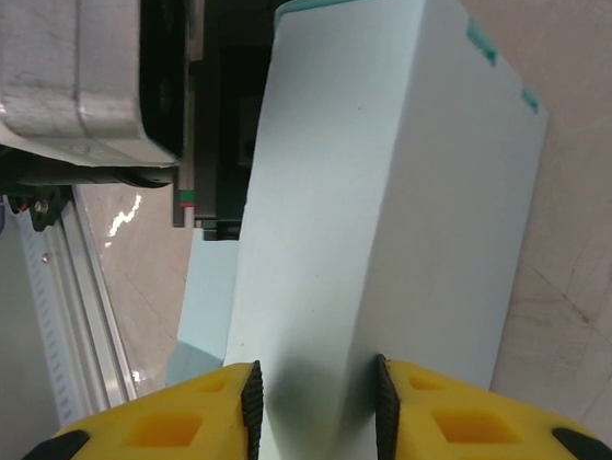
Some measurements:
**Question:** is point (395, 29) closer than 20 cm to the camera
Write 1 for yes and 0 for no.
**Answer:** 1

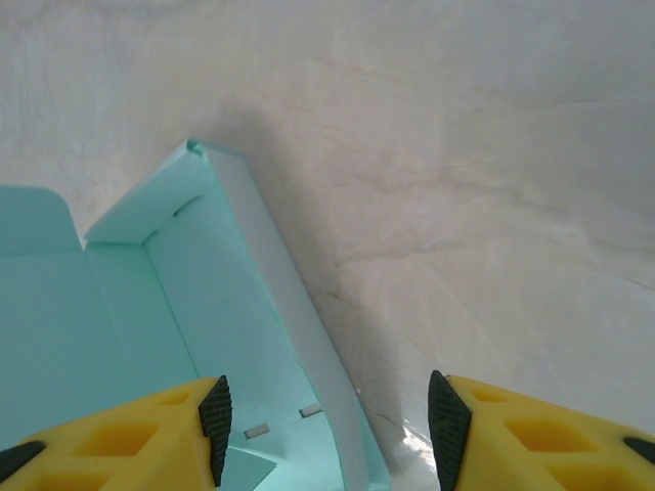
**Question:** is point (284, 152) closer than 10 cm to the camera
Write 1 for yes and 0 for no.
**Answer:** 0

